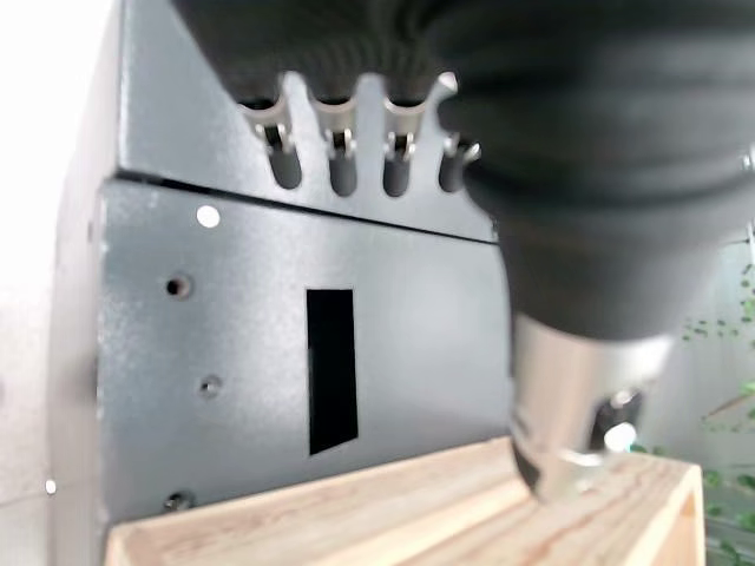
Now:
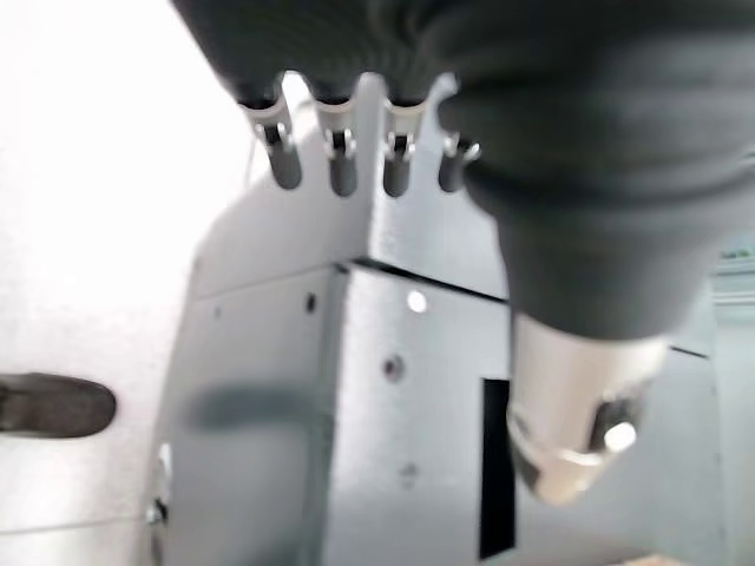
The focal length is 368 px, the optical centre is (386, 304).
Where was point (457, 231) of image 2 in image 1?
[257, 140]
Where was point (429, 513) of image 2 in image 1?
[244, 421]
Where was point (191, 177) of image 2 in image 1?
[36, 127]
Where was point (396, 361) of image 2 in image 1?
[182, 279]
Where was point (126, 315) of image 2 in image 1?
out of view
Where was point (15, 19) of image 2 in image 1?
out of view
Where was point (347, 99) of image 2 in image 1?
on the gripper
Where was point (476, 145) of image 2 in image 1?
on the gripper
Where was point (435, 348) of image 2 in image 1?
[238, 264]
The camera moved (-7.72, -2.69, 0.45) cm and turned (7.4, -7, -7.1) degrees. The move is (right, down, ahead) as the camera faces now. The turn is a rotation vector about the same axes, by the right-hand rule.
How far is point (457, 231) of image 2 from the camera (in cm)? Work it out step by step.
Same point in image 1: (257, 140)
Lens distortion: small
Corrected for the turn = (257, 140) rotated by (-7.4, 7, 7.1) degrees = (327, 187)
Disparity in x = 327 - 457 = -130 px
Pixels from centre = 327 - 386 = -59 px
Depth = (focal length × move right - pixels from centre × move ahead) / disparity = (368 × (-7.72) - (-59) × 0.45) / (-130) = (-2840.96 - (-26.55)) / (-130) = -2814.41 / (-130) = 21.6 cm
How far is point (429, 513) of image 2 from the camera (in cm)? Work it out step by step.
Same point in image 1: (244, 421)
Lens distortion: small
Corrected for the turn = (244, 421) rotated by (-7.4, 7, 7.1) degrees = (272, 453)
Disparity in x = 272 - 429 = -157 px
Pixels from centre = 272 - 386 = -114 px
Depth = (focal length × move right - pixels from centre × move ahead) / disparity = (368 × (-7.72) - (-114) × 0.45) / (-157) = (-2840.96 - (-51.3)) / (-157) = -2789.66 / (-157) = 17.8 cm
